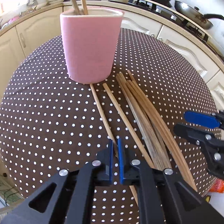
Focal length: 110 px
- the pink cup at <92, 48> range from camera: 4.1 inches
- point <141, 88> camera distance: 6.9 inches
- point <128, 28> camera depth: 18.5 inches
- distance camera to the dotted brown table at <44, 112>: 5.1 inches
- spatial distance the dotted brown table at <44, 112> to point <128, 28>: 24.7 inches
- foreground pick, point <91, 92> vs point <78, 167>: point <78, 167>
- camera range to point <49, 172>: 3.9 inches
